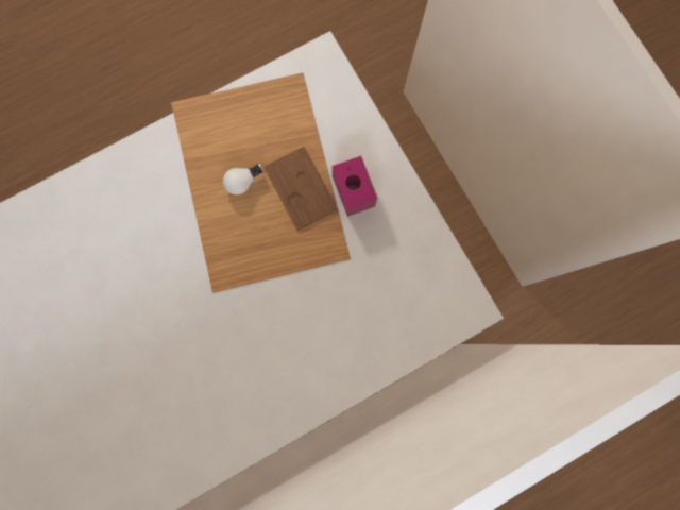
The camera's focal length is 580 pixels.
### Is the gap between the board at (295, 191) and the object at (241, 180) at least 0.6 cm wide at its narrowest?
yes

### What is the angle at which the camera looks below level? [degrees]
around 81 degrees

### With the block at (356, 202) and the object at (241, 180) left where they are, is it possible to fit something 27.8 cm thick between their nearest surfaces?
no

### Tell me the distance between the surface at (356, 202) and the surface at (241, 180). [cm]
around 23.8 cm

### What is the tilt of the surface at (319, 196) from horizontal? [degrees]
around 0 degrees

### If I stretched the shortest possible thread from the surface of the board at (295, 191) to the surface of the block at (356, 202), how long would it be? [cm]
around 1.3 cm

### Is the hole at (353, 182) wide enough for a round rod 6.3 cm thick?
no

